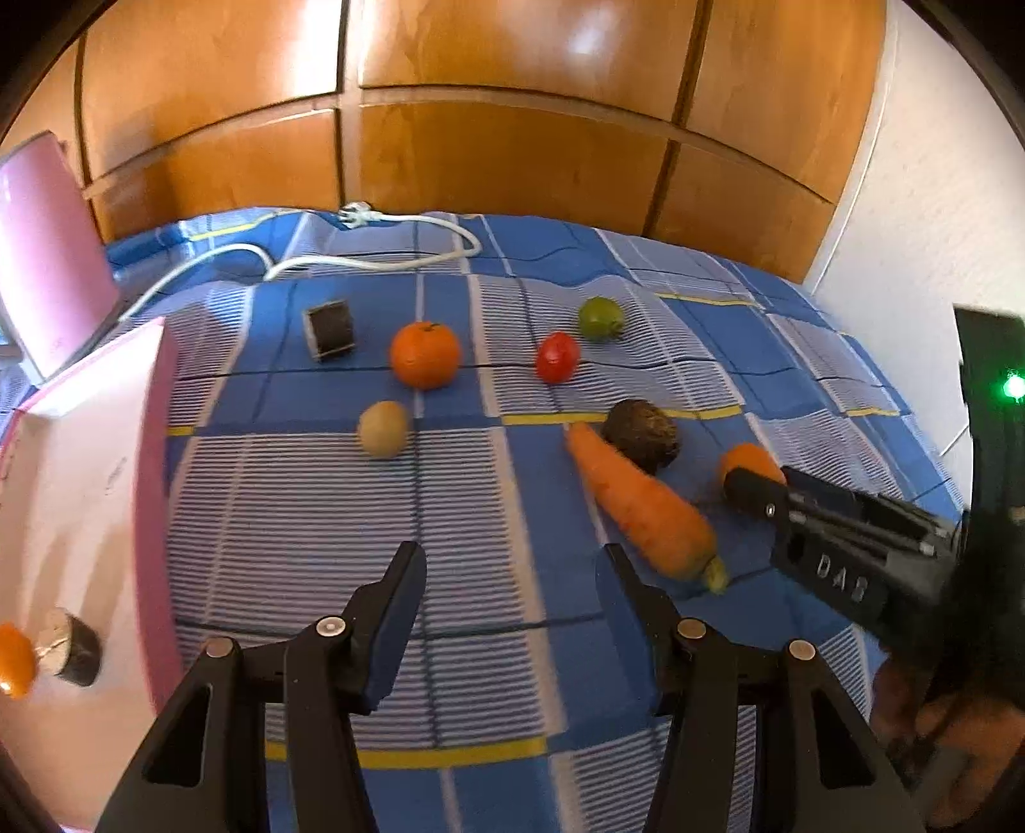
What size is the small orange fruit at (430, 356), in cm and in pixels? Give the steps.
True size ≈ 3.7 cm
Opposite edges: (390, 349), (459, 362)
Apparent size = √((459 − 390)² + (362 − 349)²) = 70 px
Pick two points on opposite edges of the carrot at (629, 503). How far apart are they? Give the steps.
True size ≈ 2.5 cm
Opposite edges: (613, 519), (656, 479)
Apparent size = √((656 − 613)² + (519 − 479)²) = 59 px
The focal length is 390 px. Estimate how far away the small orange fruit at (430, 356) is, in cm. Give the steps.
Depth = focal length × true size / apparent size = 390 × 3.7 / 70 = 20.6 cm
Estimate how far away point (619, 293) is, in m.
0.29
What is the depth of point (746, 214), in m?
0.43
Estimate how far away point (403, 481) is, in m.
0.17
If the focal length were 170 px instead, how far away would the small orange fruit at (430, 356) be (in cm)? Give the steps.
Depth = focal length × true size / apparent size = 170 × 3.7 / 70 = 9.0 cm
